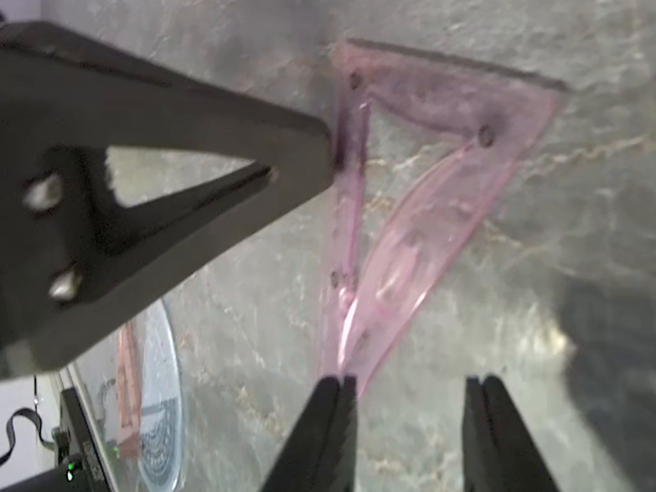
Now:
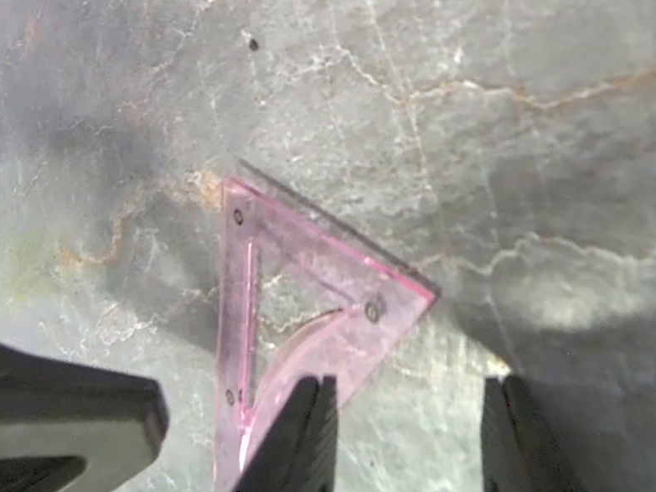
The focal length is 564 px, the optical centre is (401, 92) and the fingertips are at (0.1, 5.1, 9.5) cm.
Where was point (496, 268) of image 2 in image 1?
out of view
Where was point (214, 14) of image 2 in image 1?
out of view
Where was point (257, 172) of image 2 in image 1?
[403, 43]
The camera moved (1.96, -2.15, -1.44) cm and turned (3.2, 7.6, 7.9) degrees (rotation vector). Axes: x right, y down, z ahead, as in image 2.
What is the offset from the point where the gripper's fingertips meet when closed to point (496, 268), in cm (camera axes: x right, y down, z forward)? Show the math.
In image 1: out of view, so can't triangulate
Estimated depth ≈ 10.0 cm
Right of the camera ≈ 1.7 cm
Down from the camera ≈ 2.9 cm
Offset = (right, down, depth) - fingertips = (1.7, 2.9, 10.0) - (0.1, 5.1, 9.5) = (1.6, -2.2, 0.5) cm
Would the fingertips close on that exact spot? maybe
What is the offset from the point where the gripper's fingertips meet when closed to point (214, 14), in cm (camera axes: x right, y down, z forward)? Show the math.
In image 1: out of view, so can't triangulate
Estimated depth ≈ 15.4 cm
Right of the camera = (x - centre x) · depth / focal length = (214 - 401) · 15.4 / 564 = -5.1 cm
Down from the camera = (y - centre y) · depth / focal length = (14 - 92) · 15.4 / 564 = -2.1 cm
Offset = (right, down, depth) - fingertips = (-5.1, -2.1, 15.4) - (0.1, 5.1, 9.5) = (-5.2, -7.2, 5.9) cm
Would the fingertips close on that exact spot? no
